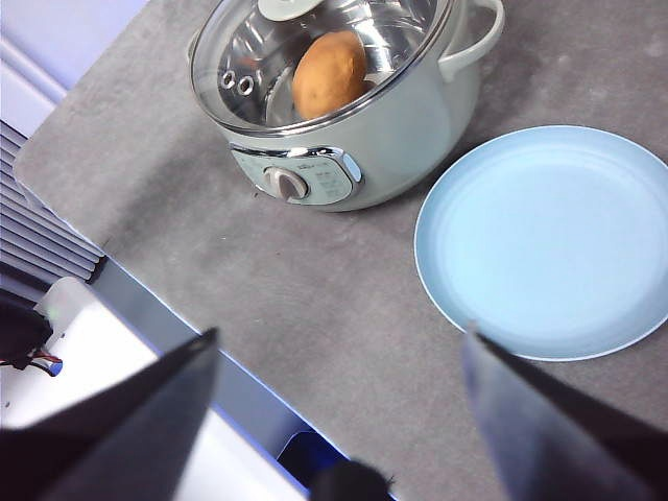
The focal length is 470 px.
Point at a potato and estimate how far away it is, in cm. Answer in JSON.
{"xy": [328, 80], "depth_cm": 41.5}
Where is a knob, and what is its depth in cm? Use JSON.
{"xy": [286, 185], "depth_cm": 39.6}
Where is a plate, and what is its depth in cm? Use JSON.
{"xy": [541, 232], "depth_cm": 38.4}
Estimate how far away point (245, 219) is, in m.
0.514
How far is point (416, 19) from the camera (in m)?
0.438
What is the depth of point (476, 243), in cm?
40.0
